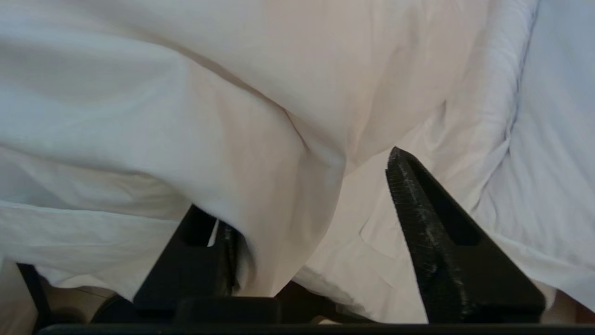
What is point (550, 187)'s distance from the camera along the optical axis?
45.3 centimetres

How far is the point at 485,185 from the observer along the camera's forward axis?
1.602ft

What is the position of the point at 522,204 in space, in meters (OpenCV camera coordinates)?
(0.340, 0.055, 0.456)

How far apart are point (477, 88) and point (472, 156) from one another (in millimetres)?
133

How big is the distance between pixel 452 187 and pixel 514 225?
0.101 metres

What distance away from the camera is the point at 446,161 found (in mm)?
511

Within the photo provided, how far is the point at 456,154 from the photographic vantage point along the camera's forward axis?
1.697 ft

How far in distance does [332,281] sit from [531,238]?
11.83 inches

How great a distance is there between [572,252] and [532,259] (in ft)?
0.160

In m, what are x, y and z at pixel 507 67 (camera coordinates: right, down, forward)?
(0.400, -0.195, 0.575)

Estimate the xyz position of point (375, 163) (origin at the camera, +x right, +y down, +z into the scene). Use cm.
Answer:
(10.9, -0.7, 43.1)

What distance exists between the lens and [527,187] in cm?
46.3

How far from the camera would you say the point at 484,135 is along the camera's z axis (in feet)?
1.744

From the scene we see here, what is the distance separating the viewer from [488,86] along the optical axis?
21.87 inches

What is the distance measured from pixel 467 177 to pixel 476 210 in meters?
0.058

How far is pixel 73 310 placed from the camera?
2.530 ft

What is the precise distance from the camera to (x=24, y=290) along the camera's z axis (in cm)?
52.6

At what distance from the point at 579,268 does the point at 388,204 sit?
0.280 meters
